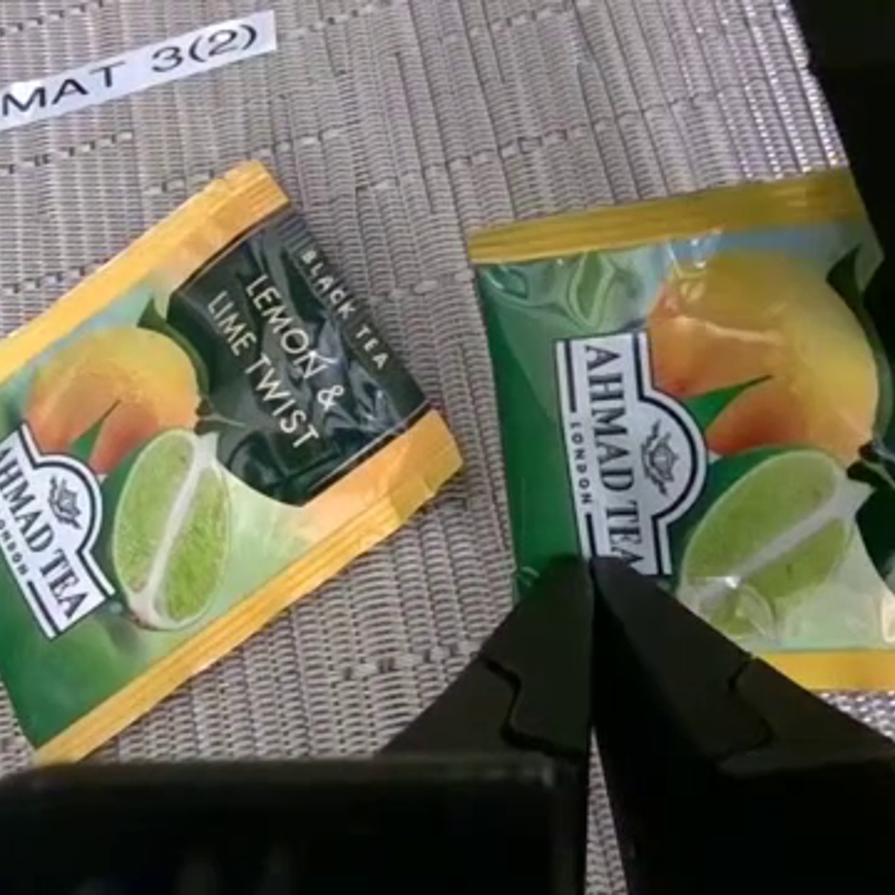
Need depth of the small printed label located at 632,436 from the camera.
Approximately 9.7 centimetres.

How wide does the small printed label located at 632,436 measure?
Approximately 1.6 centimetres.

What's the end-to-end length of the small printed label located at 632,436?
Approximately 2.9 centimetres.

